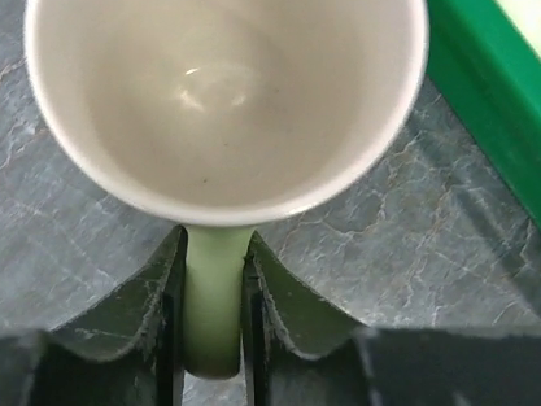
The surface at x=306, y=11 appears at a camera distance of 13 cm.
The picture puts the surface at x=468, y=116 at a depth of 20 cm.
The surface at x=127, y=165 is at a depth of 11 cm.
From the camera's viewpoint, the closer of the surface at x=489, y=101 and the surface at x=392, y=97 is the surface at x=392, y=97.
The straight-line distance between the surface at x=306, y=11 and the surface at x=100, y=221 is 11 cm.
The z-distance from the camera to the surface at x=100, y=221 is 19 cm.
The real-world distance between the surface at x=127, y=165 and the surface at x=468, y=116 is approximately 14 cm.
